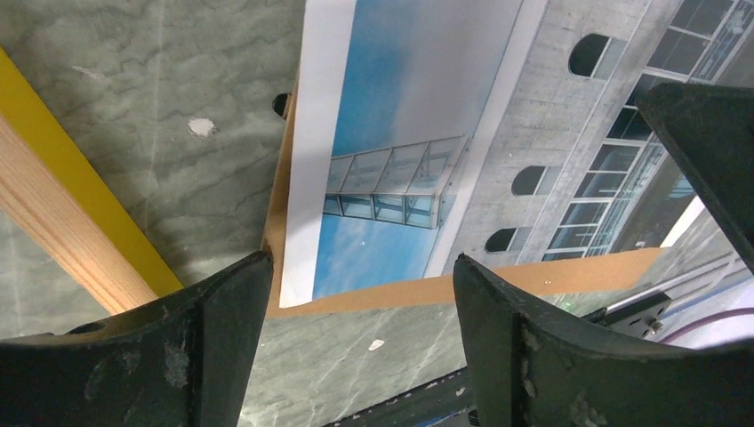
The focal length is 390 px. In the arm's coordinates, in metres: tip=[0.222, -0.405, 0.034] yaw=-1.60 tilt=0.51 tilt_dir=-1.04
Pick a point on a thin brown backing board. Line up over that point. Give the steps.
Thin brown backing board: at (611, 271)
Spot straight below the gripper: (343, 235)
Offset right in the image ≈ 0.210 m
Offset up in the image ≈ -0.101 m
Image right, in the arm's axes = (cos(yaw), sin(yaw)) = (cos(-1.60), sin(-1.60)) = (-0.029, -1.000)
Image up, in the arm's axes = (-sin(yaw), cos(yaw)) = (1.000, -0.029)
Move = offset right × image right + offset up × image up = 0.210 × (-0.029, -1.000) + (-0.101) × (1.000, -0.029) = (-0.107, -0.207) m
Target = tip + move = (0.222, -0.405) + (-0.107, -0.207) = (0.115, -0.612) m
Distance to move = √((-0.107)² + (-0.207)²) = 0.233 m
Lined up before the move (within 0.02 m)? 0.233 ≥ 0.02, so no
